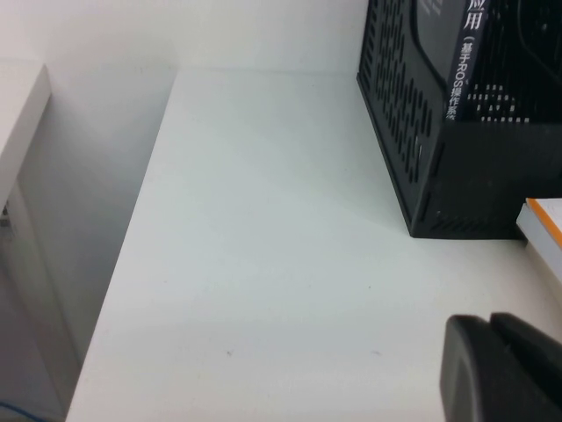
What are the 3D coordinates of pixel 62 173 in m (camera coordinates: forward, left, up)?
(0.629, 0.253, 0.052)

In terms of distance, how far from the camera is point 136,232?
0.375 m

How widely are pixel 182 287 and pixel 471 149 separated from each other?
20.5 centimetres

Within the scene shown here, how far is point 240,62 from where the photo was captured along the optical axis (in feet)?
1.866

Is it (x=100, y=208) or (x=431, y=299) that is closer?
(x=431, y=299)

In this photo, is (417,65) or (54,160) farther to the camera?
(54,160)

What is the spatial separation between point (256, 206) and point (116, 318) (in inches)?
5.44

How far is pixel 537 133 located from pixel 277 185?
0.189 meters

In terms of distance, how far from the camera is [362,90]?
0.560m

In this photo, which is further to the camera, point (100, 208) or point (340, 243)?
point (100, 208)

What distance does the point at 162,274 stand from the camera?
34.6 cm

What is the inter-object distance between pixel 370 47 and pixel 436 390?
0.357 m

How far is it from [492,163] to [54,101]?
449mm

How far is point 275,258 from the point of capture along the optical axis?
1.192ft

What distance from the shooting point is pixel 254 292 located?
33.8 centimetres

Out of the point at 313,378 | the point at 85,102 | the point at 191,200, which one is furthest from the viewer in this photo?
the point at 85,102

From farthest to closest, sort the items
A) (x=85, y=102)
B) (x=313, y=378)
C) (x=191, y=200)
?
(x=85, y=102) → (x=191, y=200) → (x=313, y=378)

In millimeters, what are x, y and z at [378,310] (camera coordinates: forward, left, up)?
(333, -63, -58)

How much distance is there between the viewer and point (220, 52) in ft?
1.834

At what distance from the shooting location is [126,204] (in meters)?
0.665

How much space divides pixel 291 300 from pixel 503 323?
9.30 inches

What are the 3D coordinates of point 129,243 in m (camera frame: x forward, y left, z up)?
(0.367, 0.102, -0.017)

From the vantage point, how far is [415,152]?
1.257ft
